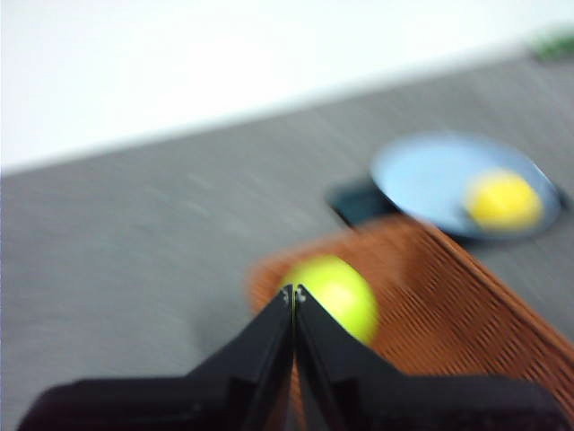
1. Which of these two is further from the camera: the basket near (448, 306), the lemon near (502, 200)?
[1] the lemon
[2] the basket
1
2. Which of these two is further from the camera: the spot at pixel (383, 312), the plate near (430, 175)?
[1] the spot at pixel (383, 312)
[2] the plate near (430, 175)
2
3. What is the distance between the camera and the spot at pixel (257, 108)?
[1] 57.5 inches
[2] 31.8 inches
2
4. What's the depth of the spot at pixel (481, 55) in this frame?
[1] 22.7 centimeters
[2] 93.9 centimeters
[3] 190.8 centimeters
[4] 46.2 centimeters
2
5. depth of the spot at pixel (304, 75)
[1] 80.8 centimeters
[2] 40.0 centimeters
1
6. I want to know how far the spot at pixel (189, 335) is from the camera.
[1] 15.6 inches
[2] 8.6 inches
1
